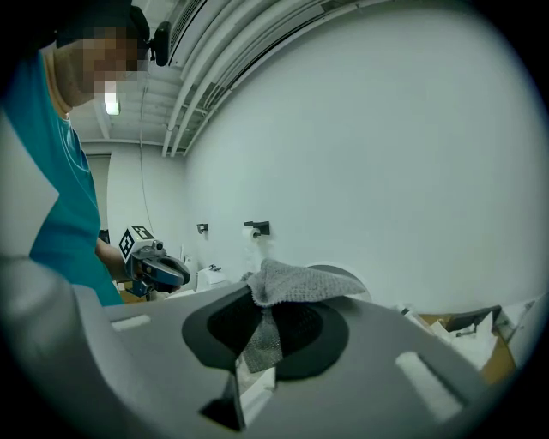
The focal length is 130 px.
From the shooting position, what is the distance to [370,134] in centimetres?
44.3

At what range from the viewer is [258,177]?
0.934 m

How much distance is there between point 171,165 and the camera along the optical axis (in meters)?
2.199

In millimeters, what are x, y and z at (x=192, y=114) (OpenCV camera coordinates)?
(-1278, -1652, 1581)

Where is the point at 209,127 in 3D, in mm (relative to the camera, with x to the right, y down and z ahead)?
(-854, -1232, 1486)

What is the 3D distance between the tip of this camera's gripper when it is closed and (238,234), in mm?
1115

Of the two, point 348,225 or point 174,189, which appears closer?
point 348,225

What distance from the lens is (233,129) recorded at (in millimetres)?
1112

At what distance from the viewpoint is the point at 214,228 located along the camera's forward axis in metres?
1.495

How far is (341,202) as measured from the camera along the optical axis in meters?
0.574

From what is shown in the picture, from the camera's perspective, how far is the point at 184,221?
2.361 metres

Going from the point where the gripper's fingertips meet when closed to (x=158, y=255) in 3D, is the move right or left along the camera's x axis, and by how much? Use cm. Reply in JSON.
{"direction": "left", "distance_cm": 27.7}

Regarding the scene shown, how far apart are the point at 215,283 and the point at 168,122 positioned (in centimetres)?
260.8

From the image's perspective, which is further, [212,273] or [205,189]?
[205,189]

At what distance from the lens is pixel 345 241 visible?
0.572 metres

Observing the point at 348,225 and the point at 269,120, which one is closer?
the point at 348,225

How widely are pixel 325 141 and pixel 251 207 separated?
0.686 m

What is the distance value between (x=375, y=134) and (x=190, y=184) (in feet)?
8.444

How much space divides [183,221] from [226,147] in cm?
191.2

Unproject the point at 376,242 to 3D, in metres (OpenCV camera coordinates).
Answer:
(0.459, 0.113, 0.475)

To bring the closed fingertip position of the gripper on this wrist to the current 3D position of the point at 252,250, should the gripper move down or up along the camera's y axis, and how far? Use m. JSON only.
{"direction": "down", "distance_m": 0.185}

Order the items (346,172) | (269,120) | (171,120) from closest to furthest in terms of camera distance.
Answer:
1. (346,172)
2. (269,120)
3. (171,120)

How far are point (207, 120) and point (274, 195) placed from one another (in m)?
1.590

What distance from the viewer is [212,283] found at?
1.005 metres

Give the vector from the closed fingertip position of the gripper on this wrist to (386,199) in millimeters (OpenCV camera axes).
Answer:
(488, -125, 332)

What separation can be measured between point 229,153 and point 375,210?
4.150 feet

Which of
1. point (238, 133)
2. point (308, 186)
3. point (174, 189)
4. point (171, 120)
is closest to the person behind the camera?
point (308, 186)
